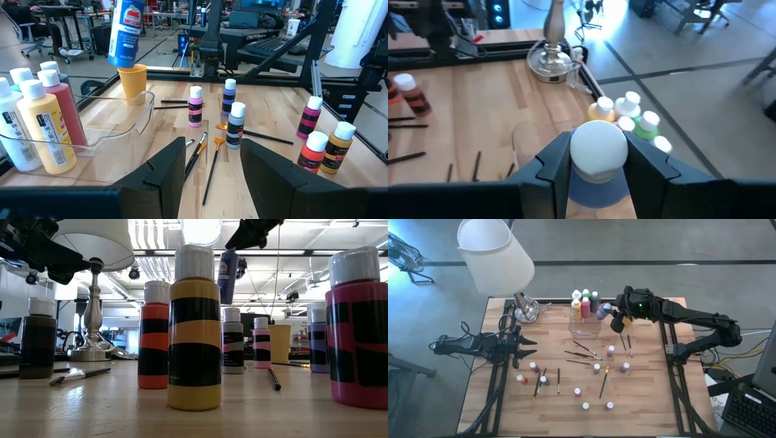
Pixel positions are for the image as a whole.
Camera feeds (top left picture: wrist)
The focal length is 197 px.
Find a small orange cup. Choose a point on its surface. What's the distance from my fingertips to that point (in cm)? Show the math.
Where the fingertips would meet: at (214, 145), depth ≈ 11.0 cm
Small orange cup: at (133, 84), depth ≈ 55.2 cm
Forward = object depth - fingertip depth = 55.2 - 11.0 = 44.2 cm
Right of the fingertips ≈ -18.6 cm
Down from the fingertips ≈ -9.3 cm
Distance = √(forward² + right² + down²) = √(44.2² + (-18.6)² + (-9.3)²) = 48.8 cm
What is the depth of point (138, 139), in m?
0.353
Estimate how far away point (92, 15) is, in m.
3.276
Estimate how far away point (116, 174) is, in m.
0.332
